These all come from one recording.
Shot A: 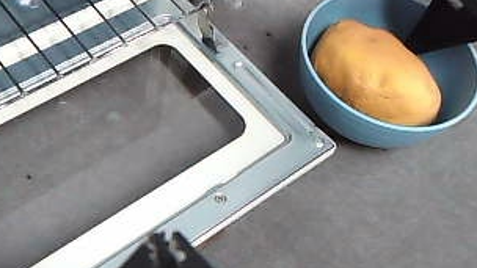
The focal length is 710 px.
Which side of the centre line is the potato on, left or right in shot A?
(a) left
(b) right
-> (b) right
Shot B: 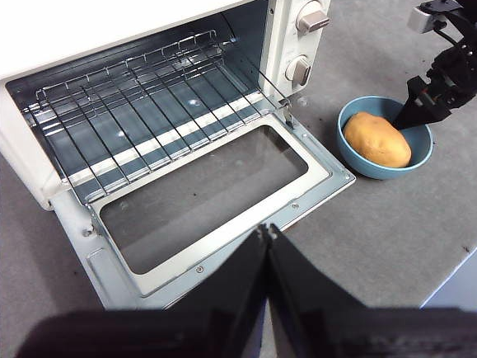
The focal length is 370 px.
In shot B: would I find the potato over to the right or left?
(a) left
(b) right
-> (b) right
